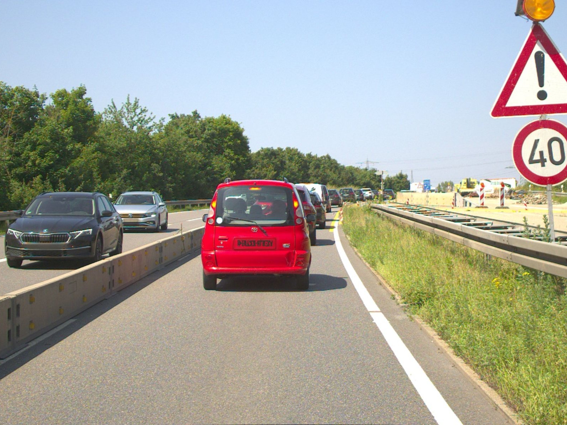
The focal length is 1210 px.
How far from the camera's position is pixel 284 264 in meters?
17.7

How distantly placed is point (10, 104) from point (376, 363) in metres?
60.1

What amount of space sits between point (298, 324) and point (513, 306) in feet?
8.47

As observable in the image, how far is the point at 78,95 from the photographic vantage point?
77793 mm

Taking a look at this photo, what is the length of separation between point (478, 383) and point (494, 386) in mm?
382

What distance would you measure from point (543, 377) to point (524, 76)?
566 cm

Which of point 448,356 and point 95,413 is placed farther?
point 448,356

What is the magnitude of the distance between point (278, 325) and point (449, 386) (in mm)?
4404

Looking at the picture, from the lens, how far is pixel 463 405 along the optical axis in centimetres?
866

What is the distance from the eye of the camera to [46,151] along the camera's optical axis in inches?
2532

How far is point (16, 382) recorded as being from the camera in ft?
31.5

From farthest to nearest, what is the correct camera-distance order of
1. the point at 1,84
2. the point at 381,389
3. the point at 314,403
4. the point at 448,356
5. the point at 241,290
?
the point at 1,84 > the point at 241,290 > the point at 448,356 > the point at 381,389 > the point at 314,403

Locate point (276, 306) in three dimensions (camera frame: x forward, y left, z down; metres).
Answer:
(15.84, 0.09, 1.22)

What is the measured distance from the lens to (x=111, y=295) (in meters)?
16.4

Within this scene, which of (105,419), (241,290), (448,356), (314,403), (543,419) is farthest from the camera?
(241,290)

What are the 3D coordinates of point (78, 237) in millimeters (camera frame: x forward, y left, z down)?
(24324, 4095, 488)

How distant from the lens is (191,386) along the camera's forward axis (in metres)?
9.38

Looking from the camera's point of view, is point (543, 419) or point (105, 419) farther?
point (105, 419)

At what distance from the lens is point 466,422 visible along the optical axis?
26.4 feet

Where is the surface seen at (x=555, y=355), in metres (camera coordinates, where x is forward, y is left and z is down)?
(8.98, -2.01, 1.05)

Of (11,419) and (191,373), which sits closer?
(11,419)

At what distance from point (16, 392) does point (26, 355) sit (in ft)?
6.74

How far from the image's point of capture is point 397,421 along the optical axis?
26.3 feet
